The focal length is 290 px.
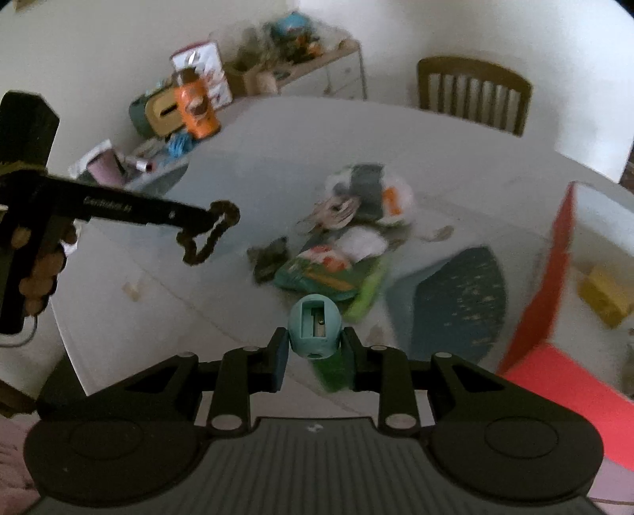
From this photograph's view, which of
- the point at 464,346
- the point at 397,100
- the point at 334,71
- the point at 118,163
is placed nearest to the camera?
the point at 464,346

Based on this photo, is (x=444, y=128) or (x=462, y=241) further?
(x=444, y=128)

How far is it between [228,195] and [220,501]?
1.536 feet

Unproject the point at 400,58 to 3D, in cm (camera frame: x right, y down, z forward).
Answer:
(36.4, -87.0, 99.2)

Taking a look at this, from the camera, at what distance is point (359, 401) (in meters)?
0.230

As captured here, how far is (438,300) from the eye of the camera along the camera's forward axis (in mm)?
278

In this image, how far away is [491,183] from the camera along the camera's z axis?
37.4 centimetres

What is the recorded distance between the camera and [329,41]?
0.982 meters

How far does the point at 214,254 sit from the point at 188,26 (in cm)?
92.8

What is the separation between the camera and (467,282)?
11.16 inches

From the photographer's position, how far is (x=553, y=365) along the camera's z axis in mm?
132

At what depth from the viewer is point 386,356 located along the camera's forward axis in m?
0.092

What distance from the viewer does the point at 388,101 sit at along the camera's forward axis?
46.94 inches

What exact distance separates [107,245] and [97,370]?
257mm

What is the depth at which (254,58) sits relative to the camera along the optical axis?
0.886 metres

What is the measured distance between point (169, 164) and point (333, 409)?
61.4 centimetres

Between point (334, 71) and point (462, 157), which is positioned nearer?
point (462, 157)

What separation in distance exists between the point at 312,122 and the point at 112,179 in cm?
47.8

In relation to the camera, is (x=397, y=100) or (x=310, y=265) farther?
(x=397, y=100)

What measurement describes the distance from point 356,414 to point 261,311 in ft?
0.473

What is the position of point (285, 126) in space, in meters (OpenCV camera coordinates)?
(-0.063, -0.296, 0.590)

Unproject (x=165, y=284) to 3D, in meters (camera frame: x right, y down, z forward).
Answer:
(-0.199, 0.028, 0.357)

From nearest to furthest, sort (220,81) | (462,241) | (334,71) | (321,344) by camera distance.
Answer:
(321,344) → (462,241) → (220,81) → (334,71)
